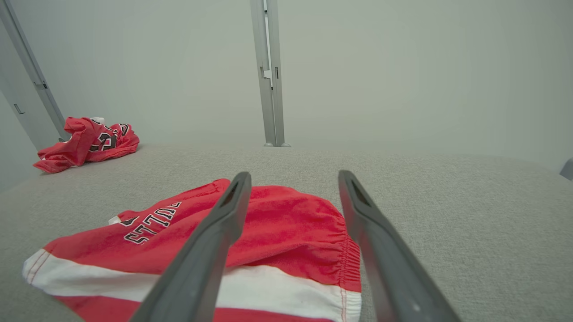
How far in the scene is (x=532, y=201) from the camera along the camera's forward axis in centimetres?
29.0

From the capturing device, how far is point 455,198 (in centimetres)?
30.0

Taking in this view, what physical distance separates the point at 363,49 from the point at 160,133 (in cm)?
81.5

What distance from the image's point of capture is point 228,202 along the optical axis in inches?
3.50

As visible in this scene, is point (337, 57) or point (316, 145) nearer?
point (337, 57)

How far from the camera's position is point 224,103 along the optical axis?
786 millimetres

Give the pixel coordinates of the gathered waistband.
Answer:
[348,260]

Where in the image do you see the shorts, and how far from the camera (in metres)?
[277,227], 0.201 metres

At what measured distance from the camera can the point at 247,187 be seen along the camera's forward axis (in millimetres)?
102

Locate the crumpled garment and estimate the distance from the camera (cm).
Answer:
[84, 143], 43.4 cm

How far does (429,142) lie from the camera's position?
0.702 metres

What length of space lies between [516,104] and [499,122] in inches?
2.37

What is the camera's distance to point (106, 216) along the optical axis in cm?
30.1

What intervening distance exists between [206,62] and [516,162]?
83.8 centimetres

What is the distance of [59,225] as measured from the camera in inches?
11.50

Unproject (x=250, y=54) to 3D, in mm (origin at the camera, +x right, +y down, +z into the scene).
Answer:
(-111, -333, 690)

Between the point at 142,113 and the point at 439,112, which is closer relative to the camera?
the point at 439,112

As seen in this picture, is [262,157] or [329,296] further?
[262,157]

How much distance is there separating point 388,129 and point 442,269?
0.570 metres

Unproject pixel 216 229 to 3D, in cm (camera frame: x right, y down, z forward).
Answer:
(-2.4, 2.4, 7.5)
